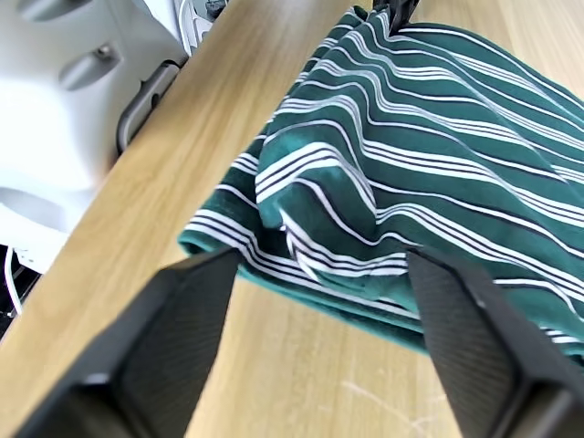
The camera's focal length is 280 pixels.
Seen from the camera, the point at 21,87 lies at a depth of 9.3 centimeters.
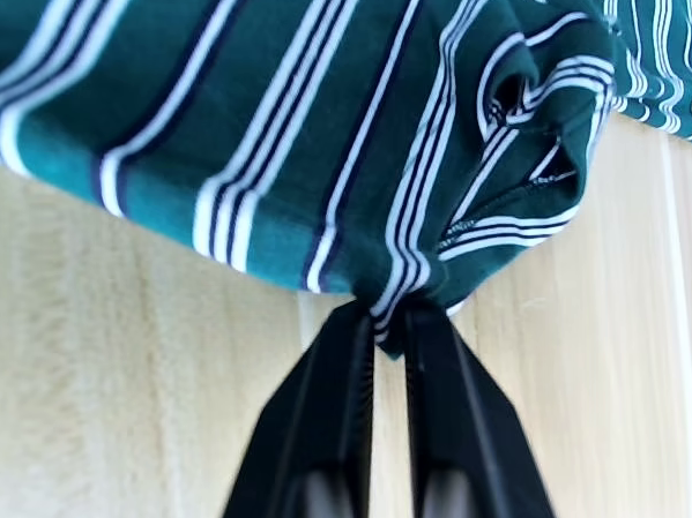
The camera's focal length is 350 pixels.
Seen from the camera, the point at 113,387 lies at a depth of 8.6 centimeters.
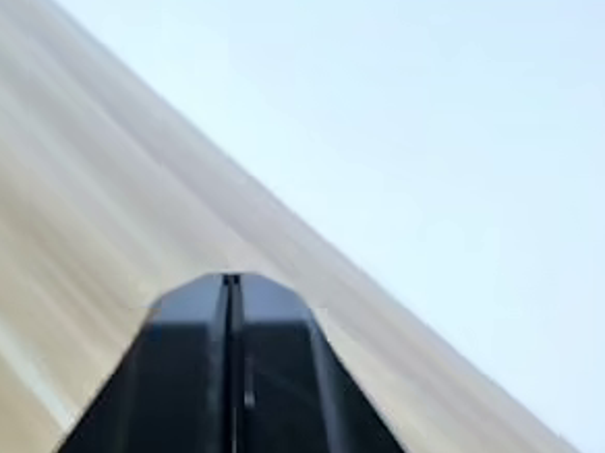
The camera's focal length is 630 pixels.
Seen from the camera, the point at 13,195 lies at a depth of 40.6 centimeters.
